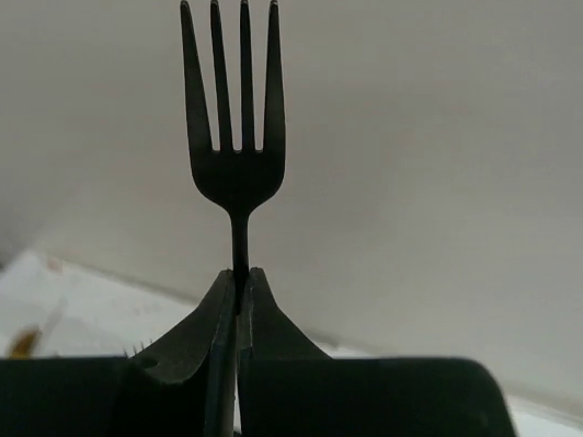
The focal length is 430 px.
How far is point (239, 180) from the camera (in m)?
0.123
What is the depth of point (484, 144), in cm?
24.0
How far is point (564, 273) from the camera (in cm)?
27.9
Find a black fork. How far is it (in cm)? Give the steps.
Pixel: (241, 179)
Opposite edges: (189, 155), (283, 150)
Span in pixels = sqrt((283 - 189)^2 + (155 - 150)^2) = 94 px
True span ≈ 2.7 cm
Depth = focal length * true span / span in pixels = 430 * 2.7 / 94 = 12.4 cm
